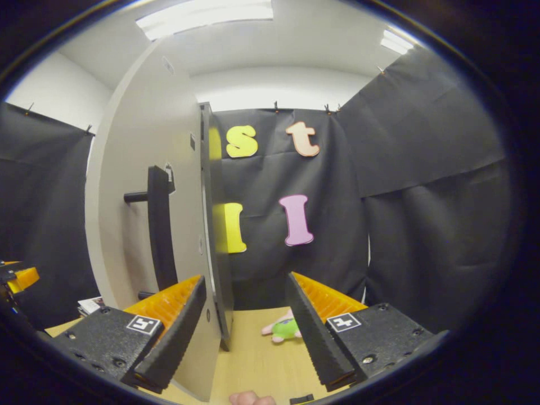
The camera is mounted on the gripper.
Operator: What is the distance between the camera and the spot at column 268, row 289 in millimetres? Digits only.
Robot: 895
Operator: In the actual world, the spot at column 260, row 207 is how far from the spot at column 279, row 320 in millimetres? Digits only.
Robot: 633
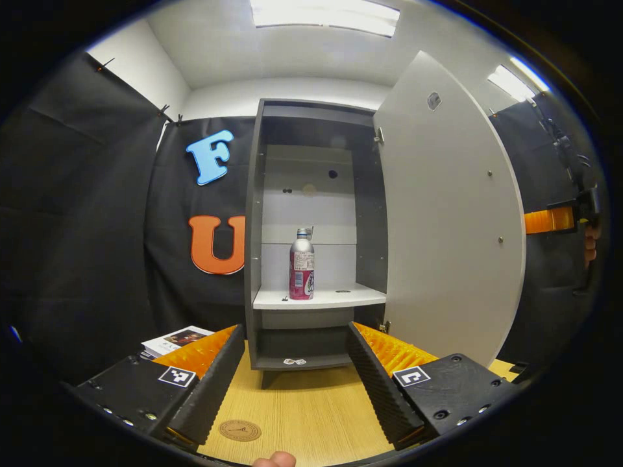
Operator: What is the distance between the camera and the spot at column 294, row 387 in millimetres? Digits only.
Robot: 444
Operator: In the actual world, the spot at column 294, row 387 is how far from the spot at column 147, row 168 in millimetres? Digits only.
Robot: 1202
